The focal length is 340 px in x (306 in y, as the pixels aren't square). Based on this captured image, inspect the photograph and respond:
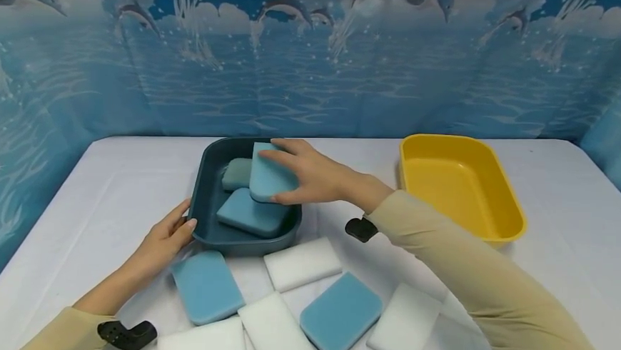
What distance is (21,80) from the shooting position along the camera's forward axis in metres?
0.493

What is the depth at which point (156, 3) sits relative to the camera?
0.492 m

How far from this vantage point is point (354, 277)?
0.461 metres

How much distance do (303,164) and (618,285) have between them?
1.594ft

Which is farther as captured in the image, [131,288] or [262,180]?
[262,180]

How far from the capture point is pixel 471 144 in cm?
60.1

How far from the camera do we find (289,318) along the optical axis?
43.2cm

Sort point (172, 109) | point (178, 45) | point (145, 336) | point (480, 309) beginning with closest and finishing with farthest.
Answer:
point (480, 309) → point (145, 336) → point (178, 45) → point (172, 109)

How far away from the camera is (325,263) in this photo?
487 millimetres

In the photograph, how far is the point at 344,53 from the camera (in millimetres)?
558

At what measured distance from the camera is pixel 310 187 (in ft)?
1.392

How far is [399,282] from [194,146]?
19.53 inches

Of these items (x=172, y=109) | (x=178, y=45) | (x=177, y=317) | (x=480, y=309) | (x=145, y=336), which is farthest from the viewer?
(x=172, y=109)

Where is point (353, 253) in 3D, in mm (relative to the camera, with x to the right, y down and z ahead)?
(65, 132, 517)

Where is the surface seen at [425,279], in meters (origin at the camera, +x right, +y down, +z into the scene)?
(0.159, 0.162, 0.474)

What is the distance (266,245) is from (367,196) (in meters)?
0.189

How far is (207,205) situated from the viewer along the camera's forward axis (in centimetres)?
56.4

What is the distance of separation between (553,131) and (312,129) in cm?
50.3

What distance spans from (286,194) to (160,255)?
0.586ft

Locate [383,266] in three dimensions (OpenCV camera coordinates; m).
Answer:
(0.105, 0.148, 0.493)

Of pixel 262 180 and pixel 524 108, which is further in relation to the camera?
pixel 524 108

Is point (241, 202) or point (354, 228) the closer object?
point (354, 228)

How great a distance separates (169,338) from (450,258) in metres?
0.341
